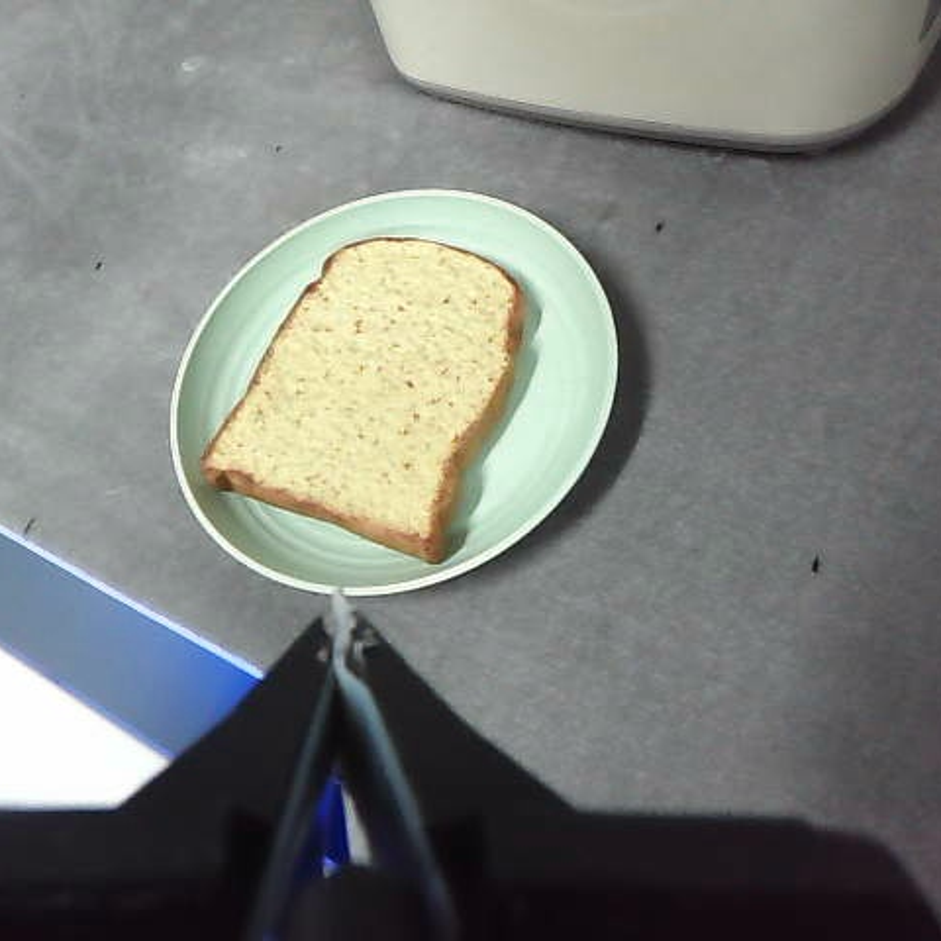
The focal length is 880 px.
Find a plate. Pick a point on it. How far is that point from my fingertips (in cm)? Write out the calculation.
Where the fingertips would meet: at (340, 638), depth ~ 13.4 cm
Plate: at (542, 445), depth ~ 36.5 cm
Forward = object depth - fingertip depth = 36.5 - 13.4 = 23.1 cm
Right of the fingertips ~ 8.3 cm
Down from the fingertips ~ -3.5 cm
Straight-line distance = sqrt(forward**2 + right**2 + down**2) = sqrt(23.1**2 + 8.3**2 + (-3.5)**2) = 24.8 cm
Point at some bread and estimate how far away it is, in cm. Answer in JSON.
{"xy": [371, 402], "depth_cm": 37.8}
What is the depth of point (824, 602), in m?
0.310
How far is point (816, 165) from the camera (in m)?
0.379
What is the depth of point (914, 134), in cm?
37.0
